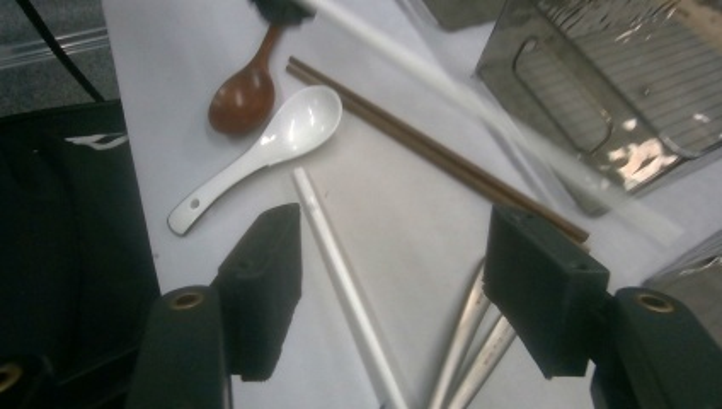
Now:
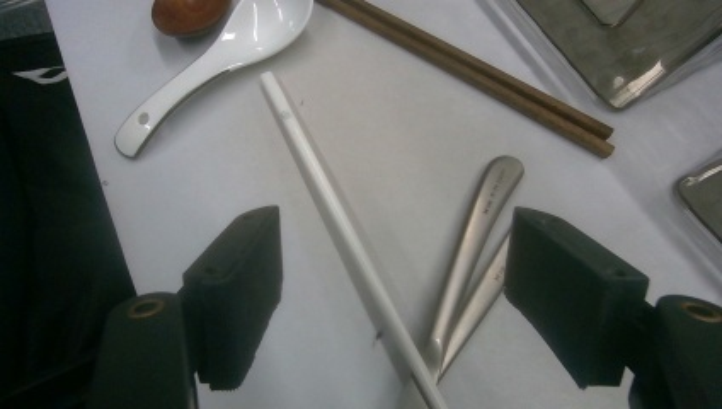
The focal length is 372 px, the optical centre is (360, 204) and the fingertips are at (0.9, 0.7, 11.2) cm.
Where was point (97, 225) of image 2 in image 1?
[143, 282]
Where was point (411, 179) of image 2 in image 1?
[416, 267]
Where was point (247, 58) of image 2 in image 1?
[284, 156]
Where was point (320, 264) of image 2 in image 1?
[334, 339]
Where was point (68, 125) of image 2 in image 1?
[119, 192]
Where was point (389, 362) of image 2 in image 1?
out of view
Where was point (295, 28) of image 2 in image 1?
[326, 132]
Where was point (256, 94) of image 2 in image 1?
[288, 185]
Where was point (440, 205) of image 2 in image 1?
[440, 291]
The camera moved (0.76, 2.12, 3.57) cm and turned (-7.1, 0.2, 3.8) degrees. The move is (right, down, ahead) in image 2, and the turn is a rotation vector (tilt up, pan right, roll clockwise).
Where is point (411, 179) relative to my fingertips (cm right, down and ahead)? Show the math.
In image 1: (416, 267)
Lens distortion: small
With the camera's turn undone = (416, 267) rotated by (7.1, -0.2, -3.8) degrees = (416, 217)
Shift in y = 217 - 179 = 38 px
Pixels from centre = 217 - 204 = 13 px
Depth = (focal length * move down - pixels from centre * move ahead) / shift = (372 * 2.12 - 13 * 3.57) / 38 = (788.64 - 46.41) / 38 = 742.23 / 38 = 19.5 cm
Right of the camera = (x - centre x) * depth / focal length = (411 - 360) * 19.5 / 372 = 2.7 cm
Down from the camera = (y - centre y) * depth / focal length = (179 - 204) * 19.5 / 372 = -1.3 cm
From the fingertips = (right, down, depth) - fingertips = (2.7, -1.3, 19.5) - (0.9, 0.7, 11.2) = (1.8, -2.0, 8.3) cm
Would closing now pinch that exact spot? no
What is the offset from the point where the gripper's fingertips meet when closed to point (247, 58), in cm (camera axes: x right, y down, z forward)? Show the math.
In image 1: (284, 156)
Lens distortion: small
With the camera's turn undone = (284, 156) rotated by (7.1, -0.2, -3.8) degrees = (276, 113)
Shift in y = 113 - 58 = 55 px
Pixels from centre = 113 - 204 = -91 px
Depth = (focal length * move down - pixels from centre * move ahead) / shift = (372 * 2.12 - (-91) * 3.57) / 55 = (788.64 - (-324.87)) / 55 = 1113.51 / 55 = 20.2 cm
Right of the camera = (x - centre x) * depth / focal length = (247 - 360) * 20.2 / 372 = -6.1 cm
Down from the camera = (y - centre y) * depth / focal length = (58 - 204) * 20.2 / 372 = -7.9 cm
From the fingertips = (right, down, depth) - fingertips = (-6.1, -7.9, 20.2) - (0.9, 0.7, 11.2) = (-7.0, -8.6, 9.0) cm
Would closing now pinch that exact spot? no
